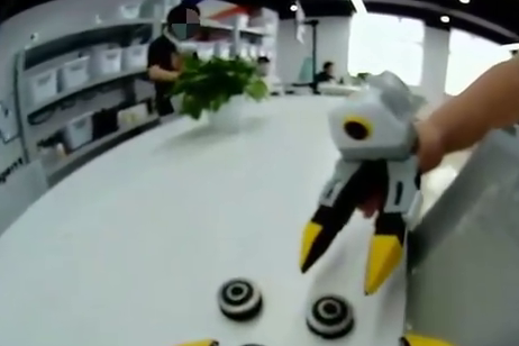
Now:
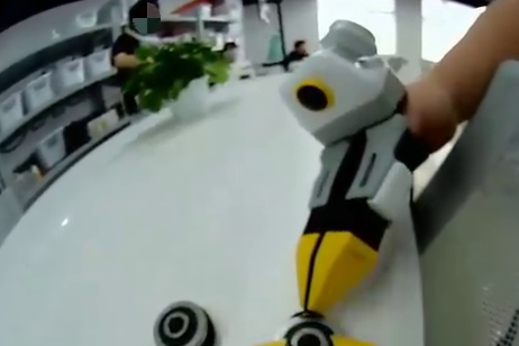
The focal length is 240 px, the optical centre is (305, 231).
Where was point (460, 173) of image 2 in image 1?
[446, 211]
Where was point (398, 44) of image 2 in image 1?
[423, 75]
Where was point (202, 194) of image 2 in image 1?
[247, 203]
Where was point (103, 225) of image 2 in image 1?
[153, 213]
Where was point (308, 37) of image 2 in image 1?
[337, 60]
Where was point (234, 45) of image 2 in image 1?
[266, 59]
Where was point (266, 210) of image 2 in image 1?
[301, 222]
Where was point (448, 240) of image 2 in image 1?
[432, 259]
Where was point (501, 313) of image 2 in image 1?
[463, 310]
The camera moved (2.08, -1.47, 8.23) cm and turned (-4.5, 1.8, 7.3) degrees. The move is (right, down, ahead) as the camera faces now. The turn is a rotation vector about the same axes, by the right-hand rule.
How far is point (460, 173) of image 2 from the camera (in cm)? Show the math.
Match in image 1: (446, 211)
Lens distortion: too large to triangulate
Estimated depth ≈ 18.7 cm
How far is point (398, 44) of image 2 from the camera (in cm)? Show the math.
Match in image 1: (423, 75)
Lens distortion: too large to triangulate
Estimated depth ≈ 345.4 cm
